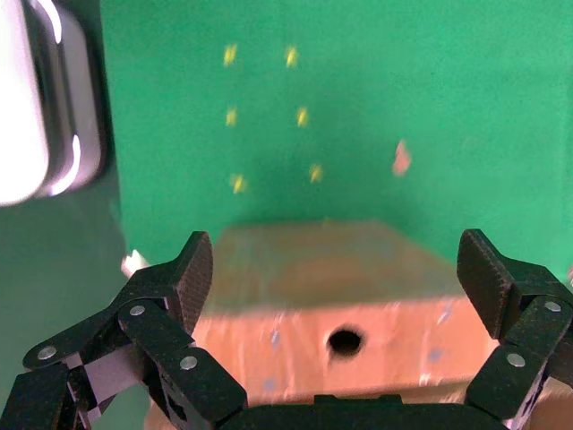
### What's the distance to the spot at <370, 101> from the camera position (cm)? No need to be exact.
42 centimeters

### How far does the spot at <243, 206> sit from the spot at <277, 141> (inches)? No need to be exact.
3 inches

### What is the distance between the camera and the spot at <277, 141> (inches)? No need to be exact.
17 inches

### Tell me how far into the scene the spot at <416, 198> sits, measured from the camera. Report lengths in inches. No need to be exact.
17 inches

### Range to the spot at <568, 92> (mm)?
415 millimeters

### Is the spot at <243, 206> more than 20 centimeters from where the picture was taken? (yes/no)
Yes

